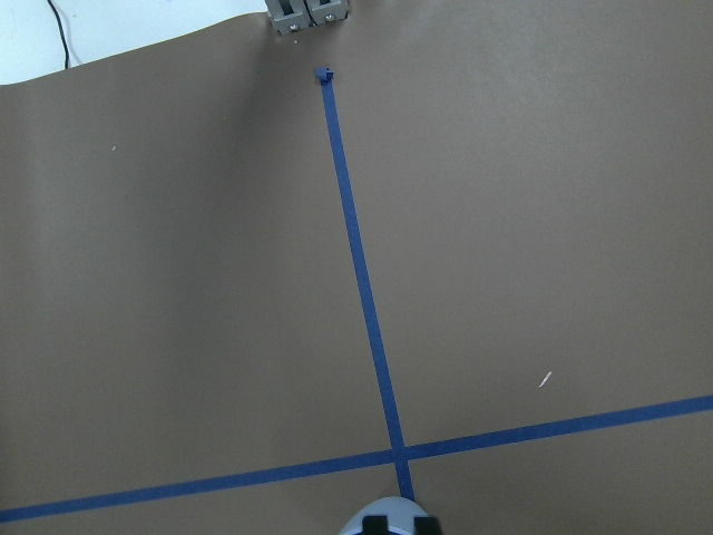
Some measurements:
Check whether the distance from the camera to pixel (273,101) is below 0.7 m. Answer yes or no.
Yes.
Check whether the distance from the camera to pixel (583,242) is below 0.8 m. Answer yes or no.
Yes.
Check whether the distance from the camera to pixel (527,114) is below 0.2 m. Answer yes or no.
No.
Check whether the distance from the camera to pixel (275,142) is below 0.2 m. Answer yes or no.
No.
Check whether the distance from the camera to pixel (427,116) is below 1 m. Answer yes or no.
Yes.
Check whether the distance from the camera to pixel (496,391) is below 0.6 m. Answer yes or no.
Yes.
